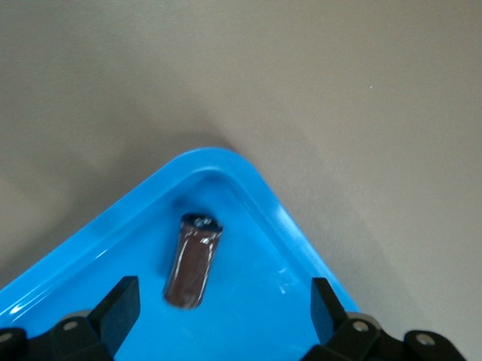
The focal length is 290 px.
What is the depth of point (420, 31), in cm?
20.0
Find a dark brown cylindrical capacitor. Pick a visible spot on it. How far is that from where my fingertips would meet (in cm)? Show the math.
Where the fingertips would meet: at (225, 293), depth ≈ 16.4 cm
Dark brown cylindrical capacitor: at (201, 231), depth ≈ 18.9 cm
Forward = object depth − fingertip depth = 18.9 − 16.4 = 2.5 cm
Right of the fingertips ≈ -1.7 cm
Down from the fingertips ≈ -3.1 cm
Straight-line distance = √(forward² + right² + down²) = √(2.5² + (-1.7)² + (-3.1)²) = 4.3 cm
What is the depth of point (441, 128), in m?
0.218
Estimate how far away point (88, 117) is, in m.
0.192
